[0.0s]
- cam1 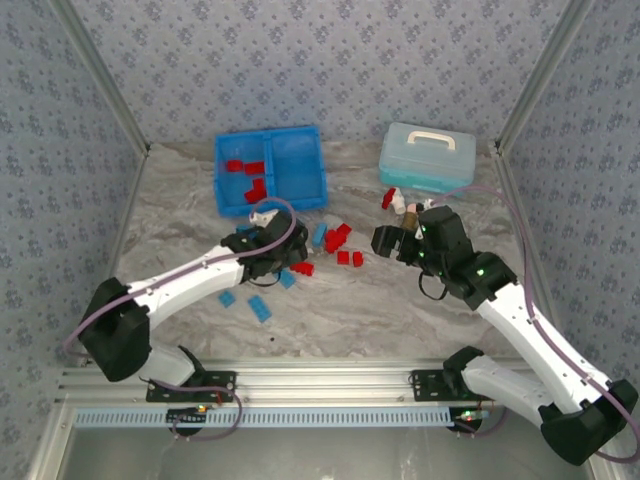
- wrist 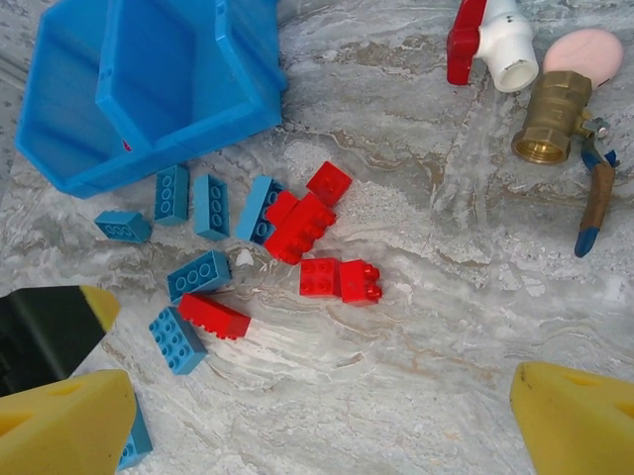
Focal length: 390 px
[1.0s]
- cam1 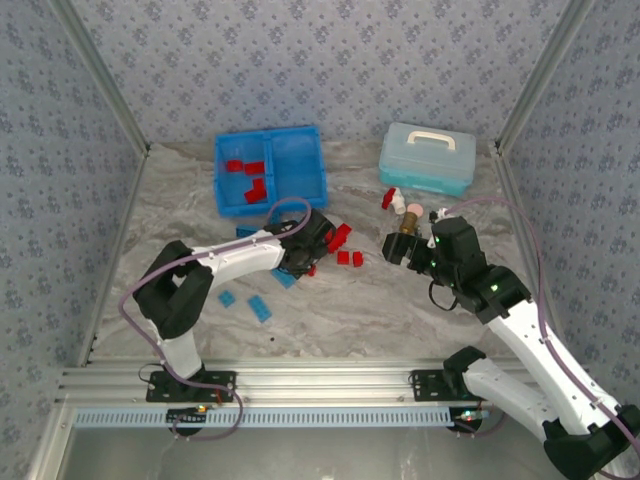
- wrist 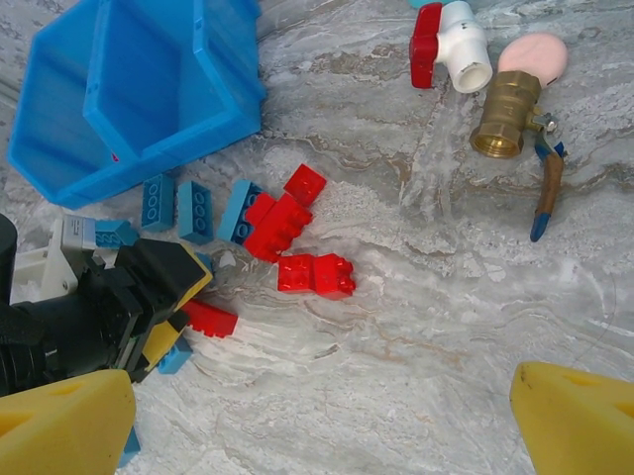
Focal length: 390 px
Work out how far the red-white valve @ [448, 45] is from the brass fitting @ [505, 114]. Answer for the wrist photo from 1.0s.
around 8.4 cm
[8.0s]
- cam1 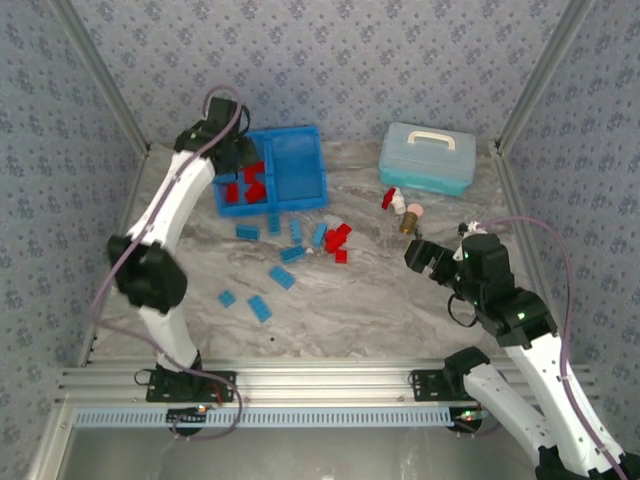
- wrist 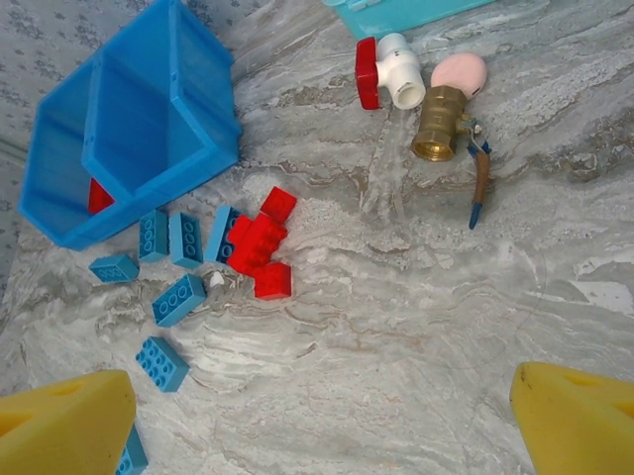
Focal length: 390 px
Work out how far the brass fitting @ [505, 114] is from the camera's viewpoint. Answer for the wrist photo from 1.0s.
around 28.2 cm
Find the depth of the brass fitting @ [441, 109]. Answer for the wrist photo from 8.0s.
around 32.8 cm
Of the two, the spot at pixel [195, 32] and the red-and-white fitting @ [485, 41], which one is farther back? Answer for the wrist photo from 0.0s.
the spot at pixel [195, 32]
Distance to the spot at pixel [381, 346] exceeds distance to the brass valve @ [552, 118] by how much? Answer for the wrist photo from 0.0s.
around 4.3 cm
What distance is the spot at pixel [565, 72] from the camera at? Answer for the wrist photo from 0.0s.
around 26.5 cm
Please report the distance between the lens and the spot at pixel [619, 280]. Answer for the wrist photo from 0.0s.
around 24.9 cm
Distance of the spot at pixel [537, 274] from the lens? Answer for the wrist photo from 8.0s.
around 28.3 cm
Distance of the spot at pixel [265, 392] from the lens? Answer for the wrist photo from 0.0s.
around 34.0 cm
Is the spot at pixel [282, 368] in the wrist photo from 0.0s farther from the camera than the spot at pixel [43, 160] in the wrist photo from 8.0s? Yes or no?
no
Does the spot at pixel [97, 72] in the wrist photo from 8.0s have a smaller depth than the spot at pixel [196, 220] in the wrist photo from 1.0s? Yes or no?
no
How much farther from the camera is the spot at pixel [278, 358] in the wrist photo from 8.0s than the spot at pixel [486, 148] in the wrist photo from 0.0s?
6.0 cm
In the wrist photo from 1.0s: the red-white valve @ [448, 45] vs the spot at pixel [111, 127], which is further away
the spot at pixel [111, 127]
